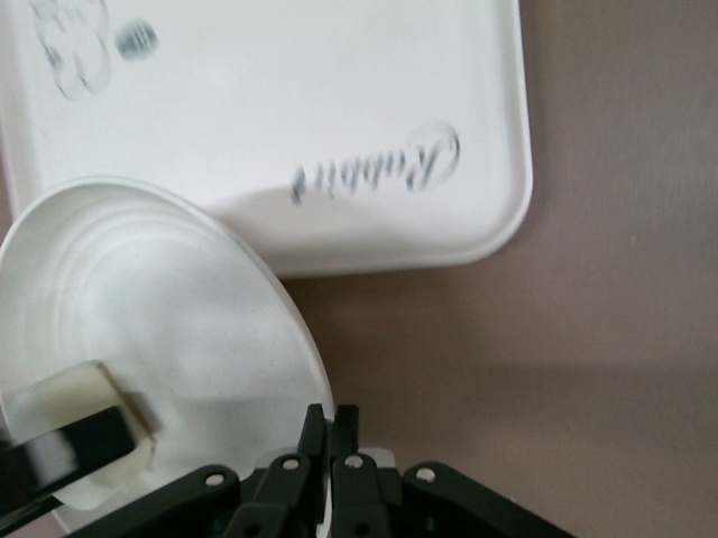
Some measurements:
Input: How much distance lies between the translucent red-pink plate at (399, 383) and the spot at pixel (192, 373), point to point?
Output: no translucent red-pink plate in this image
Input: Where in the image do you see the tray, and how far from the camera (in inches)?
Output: (282, 135), 8.8 inches
